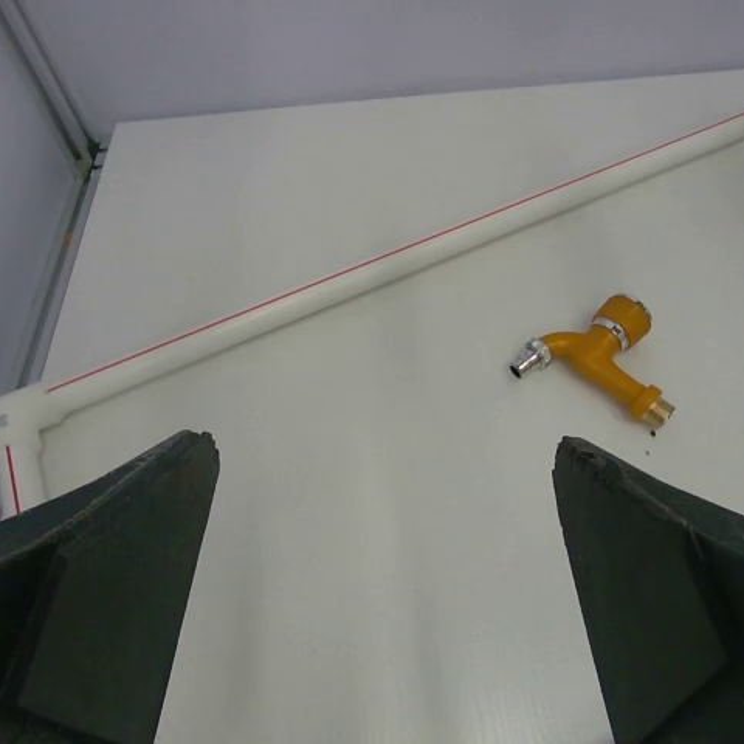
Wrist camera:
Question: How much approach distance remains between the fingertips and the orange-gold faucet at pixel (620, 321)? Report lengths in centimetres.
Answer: around 23.2 centimetres

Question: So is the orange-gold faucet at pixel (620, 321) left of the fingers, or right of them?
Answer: right

